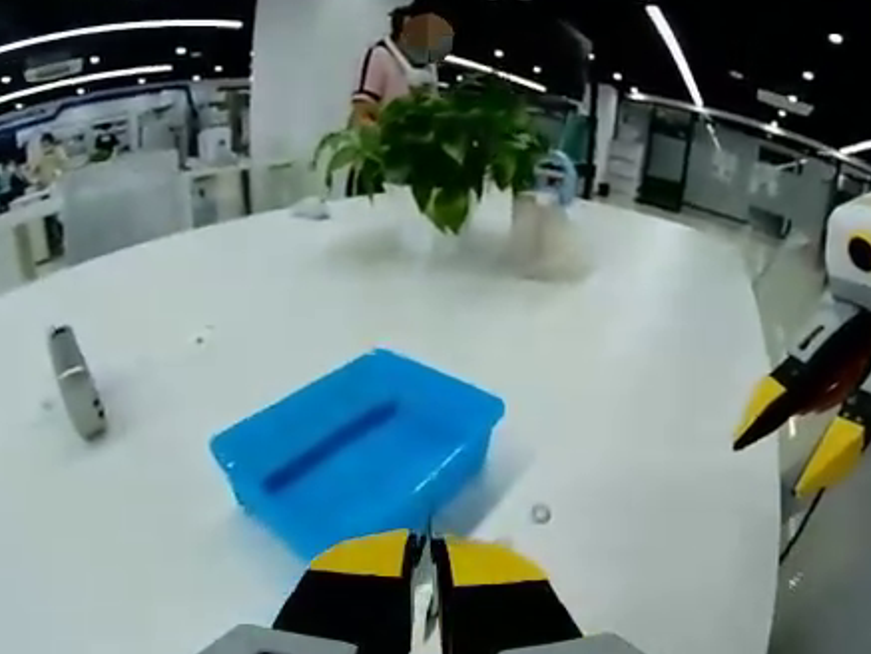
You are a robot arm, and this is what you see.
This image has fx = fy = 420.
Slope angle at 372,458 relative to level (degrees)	1°
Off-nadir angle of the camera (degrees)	63°
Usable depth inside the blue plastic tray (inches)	2.0 inches
